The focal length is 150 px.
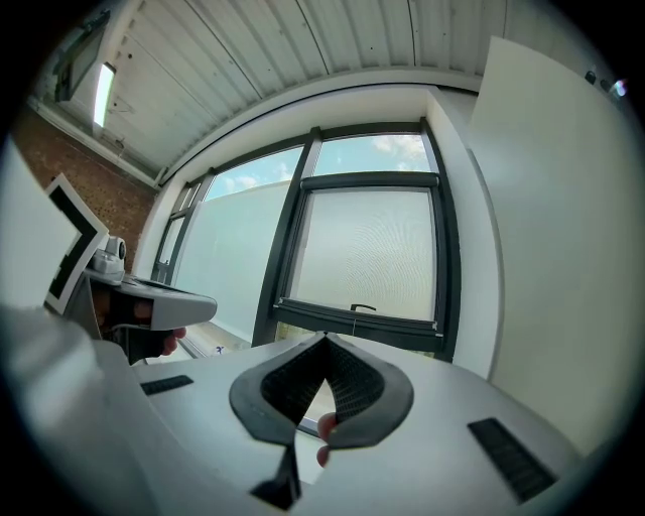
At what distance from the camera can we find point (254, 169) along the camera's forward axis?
1.382 meters

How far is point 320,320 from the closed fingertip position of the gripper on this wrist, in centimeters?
66.7

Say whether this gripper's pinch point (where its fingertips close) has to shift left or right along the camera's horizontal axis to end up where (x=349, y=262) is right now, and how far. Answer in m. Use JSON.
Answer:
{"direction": "right", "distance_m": 0.137}

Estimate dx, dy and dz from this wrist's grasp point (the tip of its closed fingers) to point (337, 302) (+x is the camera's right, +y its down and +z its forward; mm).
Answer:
(69, 177, 672)

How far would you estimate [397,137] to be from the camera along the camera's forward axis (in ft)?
3.192

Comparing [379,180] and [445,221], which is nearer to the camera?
[445,221]

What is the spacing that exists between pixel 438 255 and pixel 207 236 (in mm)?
1919

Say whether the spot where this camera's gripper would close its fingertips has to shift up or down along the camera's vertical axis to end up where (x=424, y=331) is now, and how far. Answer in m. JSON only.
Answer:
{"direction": "down", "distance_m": 0.261}

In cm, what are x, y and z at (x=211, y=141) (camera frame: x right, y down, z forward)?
(-138.8, -143.2, 131.0)

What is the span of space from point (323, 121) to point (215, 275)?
1.637 meters

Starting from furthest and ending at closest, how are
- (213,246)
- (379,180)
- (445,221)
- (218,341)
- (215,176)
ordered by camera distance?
(215,176), (213,246), (218,341), (379,180), (445,221)

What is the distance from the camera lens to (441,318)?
534mm

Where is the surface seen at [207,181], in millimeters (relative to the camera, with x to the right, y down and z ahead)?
(-1625, -1064, 1647)

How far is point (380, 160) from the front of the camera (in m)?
0.951

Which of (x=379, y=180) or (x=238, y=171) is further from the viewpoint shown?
(x=238, y=171)

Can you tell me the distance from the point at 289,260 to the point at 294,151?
1.091 metres

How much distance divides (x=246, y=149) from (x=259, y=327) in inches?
71.47

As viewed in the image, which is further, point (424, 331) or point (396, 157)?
point (396, 157)

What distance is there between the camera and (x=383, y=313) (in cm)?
69.2

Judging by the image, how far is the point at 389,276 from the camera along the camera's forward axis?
731mm

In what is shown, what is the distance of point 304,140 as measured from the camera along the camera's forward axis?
1194 millimetres

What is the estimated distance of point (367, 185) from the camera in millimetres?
832

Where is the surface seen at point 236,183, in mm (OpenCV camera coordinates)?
(-975, -826, 1430)

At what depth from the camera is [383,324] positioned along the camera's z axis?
2.079 ft

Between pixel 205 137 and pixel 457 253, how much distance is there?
8.473 feet

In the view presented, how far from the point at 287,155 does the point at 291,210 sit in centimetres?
77.8

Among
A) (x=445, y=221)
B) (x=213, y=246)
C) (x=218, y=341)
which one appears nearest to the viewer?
(x=445, y=221)
